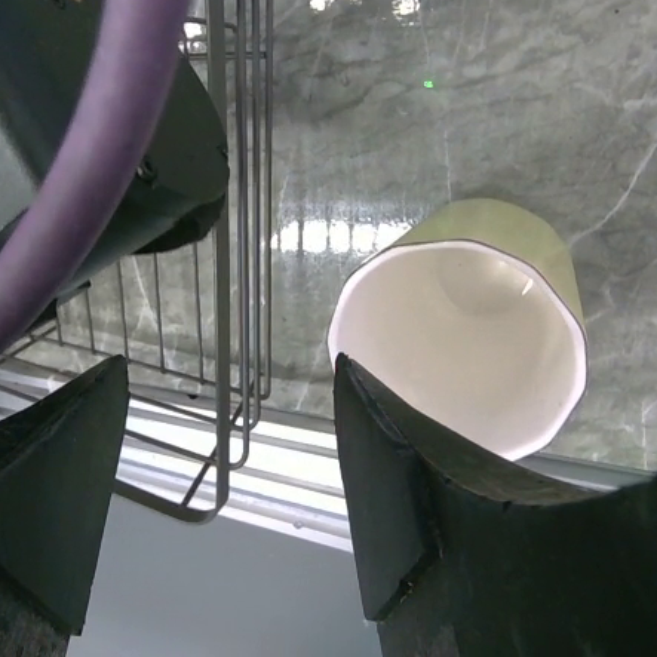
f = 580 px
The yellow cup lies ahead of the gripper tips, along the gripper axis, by 9.4 cm.
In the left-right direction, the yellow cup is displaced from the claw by 11.8 cm right.
